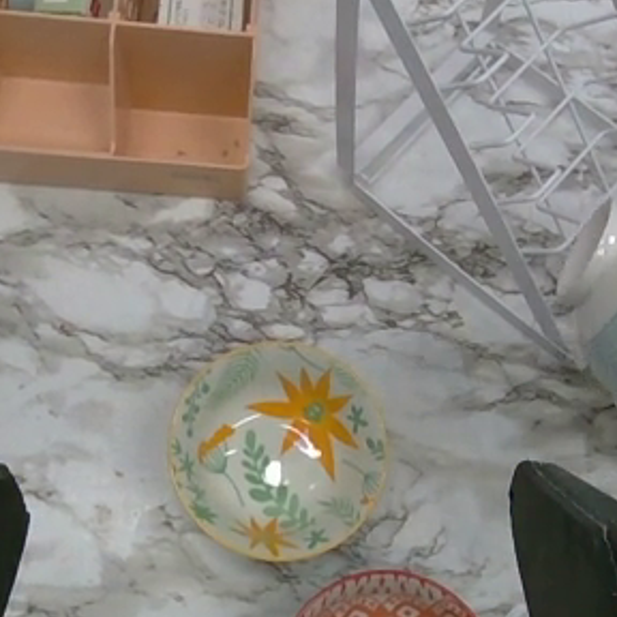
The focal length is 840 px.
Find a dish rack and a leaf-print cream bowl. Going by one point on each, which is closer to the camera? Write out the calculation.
Dish rack: pixel (506, 48), depth ≈ 59.9 cm
Leaf-print cream bowl: pixel (279, 433), depth ≈ 50.8 cm
Comparison: 50.8 < 59.9
Closer to the camera: leaf-print cream bowl
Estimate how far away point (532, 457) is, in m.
0.529
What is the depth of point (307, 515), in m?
0.489
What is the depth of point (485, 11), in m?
0.606
